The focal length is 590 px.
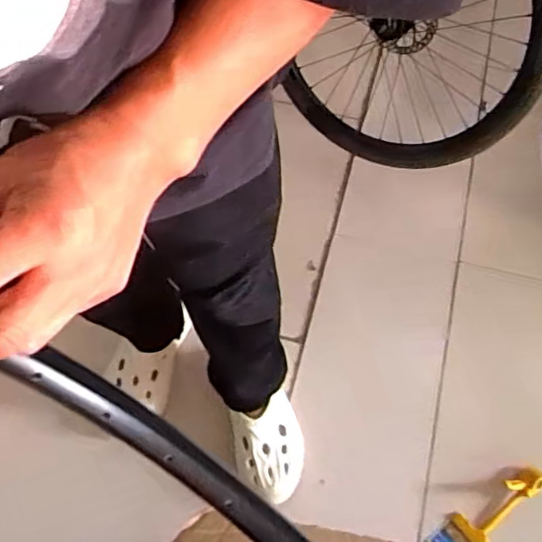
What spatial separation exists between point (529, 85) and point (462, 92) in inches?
8.59

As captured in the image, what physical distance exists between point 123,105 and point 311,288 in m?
0.983

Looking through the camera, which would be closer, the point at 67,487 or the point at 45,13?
the point at 45,13

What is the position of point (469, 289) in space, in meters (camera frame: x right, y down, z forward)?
(0.579, 0.054, 1.675)

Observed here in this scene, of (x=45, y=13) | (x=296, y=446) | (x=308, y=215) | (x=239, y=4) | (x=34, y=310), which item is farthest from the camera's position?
(x=308, y=215)

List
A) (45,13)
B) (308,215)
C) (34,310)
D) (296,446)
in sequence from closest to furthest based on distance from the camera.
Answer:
(45,13) → (34,310) → (296,446) → (308,215)

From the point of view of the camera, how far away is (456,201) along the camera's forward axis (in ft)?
4.502

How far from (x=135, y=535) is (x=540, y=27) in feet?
3.777

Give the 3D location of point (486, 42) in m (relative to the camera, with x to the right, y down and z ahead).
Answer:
(0.585, -0.620, 1.501)

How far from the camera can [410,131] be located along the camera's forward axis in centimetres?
124.4

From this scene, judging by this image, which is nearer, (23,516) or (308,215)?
(23,516)

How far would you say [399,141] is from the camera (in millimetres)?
1277

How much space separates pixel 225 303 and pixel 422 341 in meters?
0.682

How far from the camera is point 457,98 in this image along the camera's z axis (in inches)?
47.10

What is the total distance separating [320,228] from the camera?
1.323 m

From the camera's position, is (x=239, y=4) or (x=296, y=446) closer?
(x=239, y=4)

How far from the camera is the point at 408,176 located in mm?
1486

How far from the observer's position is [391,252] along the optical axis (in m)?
1.487

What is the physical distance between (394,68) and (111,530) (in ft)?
3.427

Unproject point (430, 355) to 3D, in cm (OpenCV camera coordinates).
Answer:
(34.1, 17.9, 123.9)

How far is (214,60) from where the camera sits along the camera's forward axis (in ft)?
1.096

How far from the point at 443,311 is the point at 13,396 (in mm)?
919

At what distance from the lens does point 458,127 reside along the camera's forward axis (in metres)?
1.215
